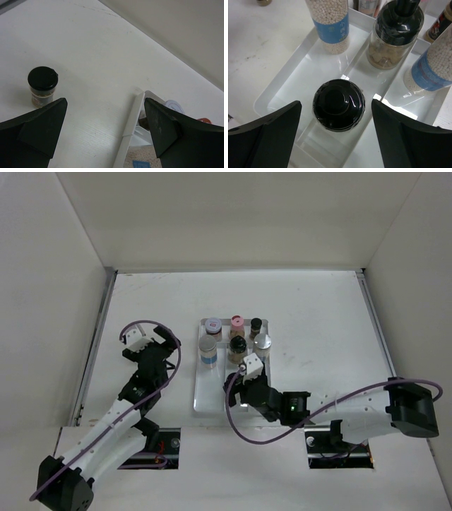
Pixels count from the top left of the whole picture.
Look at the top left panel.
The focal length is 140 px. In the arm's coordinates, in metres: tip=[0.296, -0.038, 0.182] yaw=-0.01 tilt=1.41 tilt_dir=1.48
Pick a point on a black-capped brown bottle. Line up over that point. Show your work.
Black-capped brown bottle: at (42, 84)
Spot straight below the gripper: (70, 130)
Error right in the picture ≈ -0.067 m
Error up in the picture ≈ 0.039 m
Picture right, in the arm's axes = (cos(yaw), sin(yaw)) = (cos(-0.01), sin(-0.01)) = (1.000, -0.010)
Picture up, in the arm's axes = (-sin(yaw), cos(yaw)) = (0.010, 1.000)
Move = error right × picture right + error up × picture up = -0.067 × (1.000, -0.010) + 0.039 × (0.010, 1.000) = (-0.067, 0.040) m
Goal = tip + move = (0.296, -0.038) + (-0.067, 0.040) = (0.229, 0.002) m
Distance to move = √((-0.067)² + 0.040²) = 0.078 m
Lined up already (within 0.02 m)? 0.078 ≥ 0.02, so no
